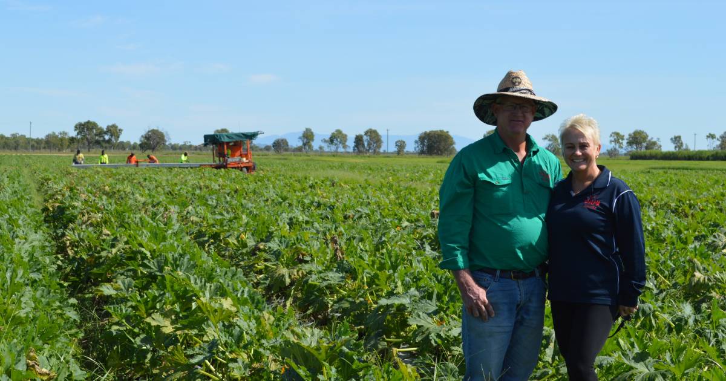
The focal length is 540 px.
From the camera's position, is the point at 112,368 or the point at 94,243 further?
the point at 94,243

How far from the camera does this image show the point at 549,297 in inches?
118

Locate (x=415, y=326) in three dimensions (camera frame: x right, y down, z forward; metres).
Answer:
(0.42, 1.08, 4.29)

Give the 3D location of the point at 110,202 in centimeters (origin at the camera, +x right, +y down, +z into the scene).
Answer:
(-526, 26, 1125)

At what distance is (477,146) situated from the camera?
2.94 meters

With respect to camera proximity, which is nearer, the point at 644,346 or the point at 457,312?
the point at 644,346

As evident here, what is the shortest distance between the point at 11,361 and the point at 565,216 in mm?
3362

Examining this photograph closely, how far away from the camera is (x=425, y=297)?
4.53 meters

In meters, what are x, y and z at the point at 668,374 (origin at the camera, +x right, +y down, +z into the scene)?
(1.76, 1.06, 3.11)

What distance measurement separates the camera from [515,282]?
2893 millimetres

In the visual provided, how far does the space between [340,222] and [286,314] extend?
4.38 m

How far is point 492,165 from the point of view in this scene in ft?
9.52

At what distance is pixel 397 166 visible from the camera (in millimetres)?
41031

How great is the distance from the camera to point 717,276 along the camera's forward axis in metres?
5.03

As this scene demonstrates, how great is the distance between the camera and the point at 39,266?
6238 mm

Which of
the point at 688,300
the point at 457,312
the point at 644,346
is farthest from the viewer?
the point at 688,300

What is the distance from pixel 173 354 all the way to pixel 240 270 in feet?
4.01

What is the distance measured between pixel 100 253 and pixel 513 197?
19.6 ft

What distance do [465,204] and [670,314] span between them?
2.61 metres

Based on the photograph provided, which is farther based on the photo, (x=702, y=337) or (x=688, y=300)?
(x=688, y=300)

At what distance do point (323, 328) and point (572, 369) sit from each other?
8.44 ft

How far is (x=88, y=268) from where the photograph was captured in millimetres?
7094

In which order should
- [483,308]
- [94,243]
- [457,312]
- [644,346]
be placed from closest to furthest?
1. [483,308]
2. [644,346]
3. [457,312]
4. [94,243]
